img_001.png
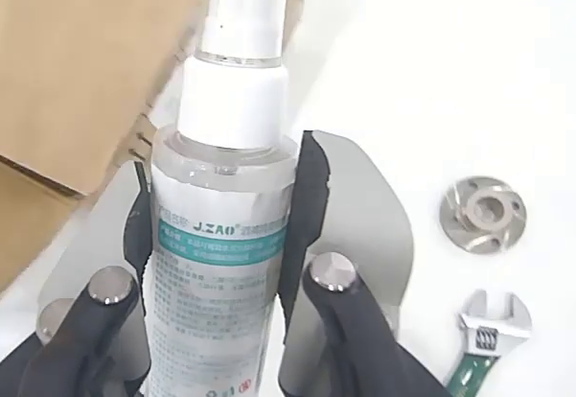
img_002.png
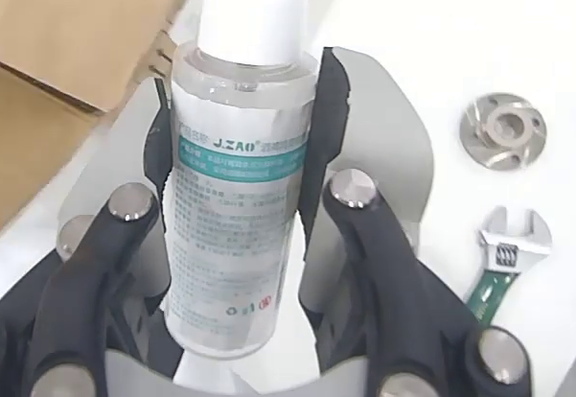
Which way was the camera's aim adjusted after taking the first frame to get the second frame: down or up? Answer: down
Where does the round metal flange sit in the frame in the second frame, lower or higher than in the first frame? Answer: higher
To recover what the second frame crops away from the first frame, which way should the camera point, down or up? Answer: up
